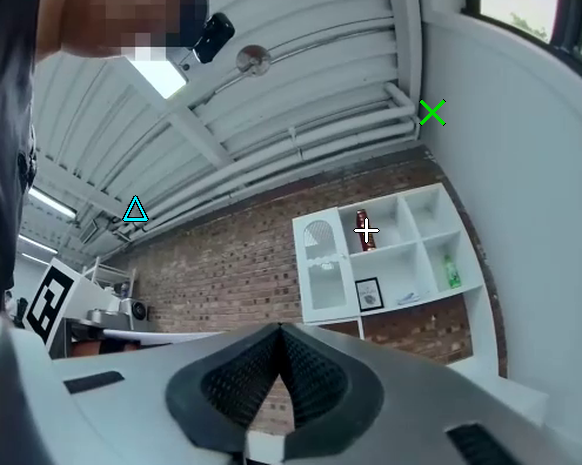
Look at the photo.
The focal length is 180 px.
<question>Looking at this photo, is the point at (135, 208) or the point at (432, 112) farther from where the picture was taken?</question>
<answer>The point at (135, 208).</answer>
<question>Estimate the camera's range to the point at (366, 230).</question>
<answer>1.01 m.</answer>
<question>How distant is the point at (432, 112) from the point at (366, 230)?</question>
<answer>1.21 m.</answer>
